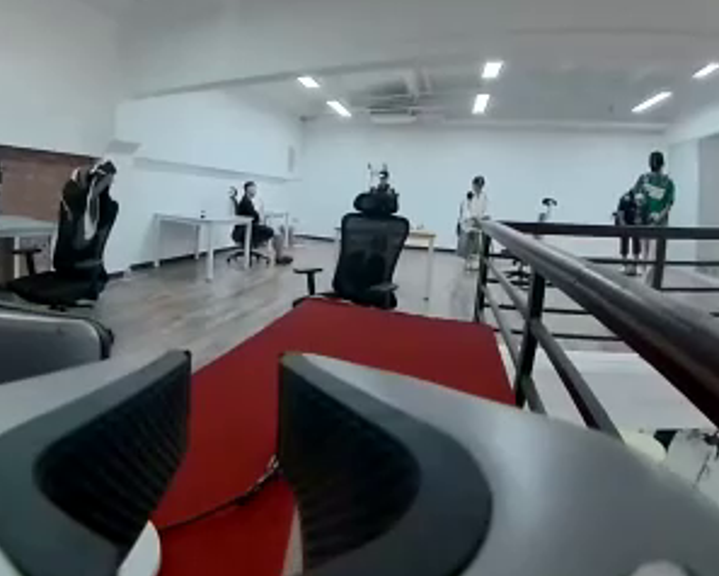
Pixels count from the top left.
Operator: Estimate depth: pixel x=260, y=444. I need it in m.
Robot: The depth is 0.546 meters.
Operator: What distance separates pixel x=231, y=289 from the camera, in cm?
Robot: Pixel x=231, y=289 sits about 372.5 centimeters away.
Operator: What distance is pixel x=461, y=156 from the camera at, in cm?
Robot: Looks like 550.8 centimeters.
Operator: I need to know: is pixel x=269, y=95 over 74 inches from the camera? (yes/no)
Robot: yes
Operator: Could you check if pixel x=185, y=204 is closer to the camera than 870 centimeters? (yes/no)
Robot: yes
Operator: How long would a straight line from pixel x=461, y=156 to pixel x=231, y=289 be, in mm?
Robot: I get 3965 millimeters.
